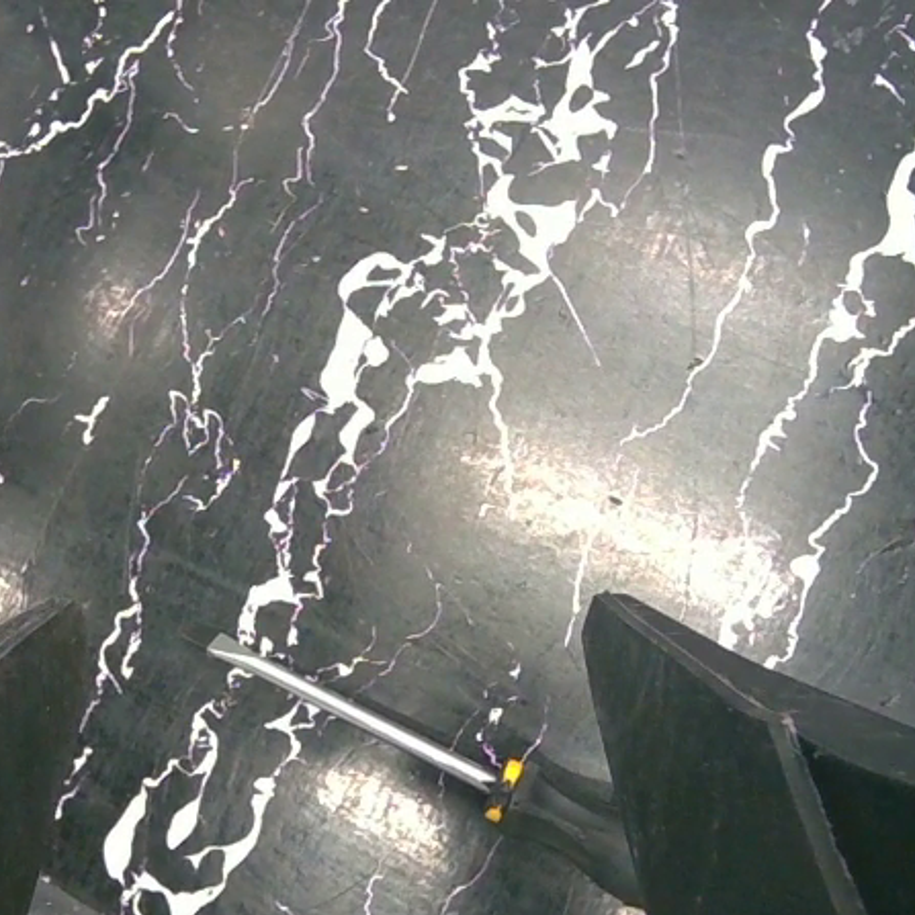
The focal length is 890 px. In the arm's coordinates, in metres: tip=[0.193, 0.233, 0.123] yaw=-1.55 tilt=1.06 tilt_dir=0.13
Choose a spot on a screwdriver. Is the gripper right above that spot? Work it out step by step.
Screwdriver: at (361, 717)
Spot straight below the gripper: (391, 627)
Gap right in the picture ≈ -0.008 m
Gap up in the picture ≈ -0.025 m
Picture right, in the arm's axes = (cos(yaw), sin(yaw)) = (cos(-1.55), sin(-1.55)) = (0.021, -1.000)
Picture up, in the arm's axes = (-sin(yaw), cos(yaw)) = (1.000, 0.021)
Move = gap right · picture right + gap up · picture up = -0.008 · (0.021, -1.000) + (-0.025) · (1.000, 0.021) = (-0.025, 0.007) m
New position = tip + move = (0.193, 0.233) + (-0.025, 0.007) = (0.168, 0.240) m
Length of the move = √((-0.025)² + 0.007²) = 0.026 m
Lined up (within 0.02 m)? 0.026 ≥ 0.02, so no
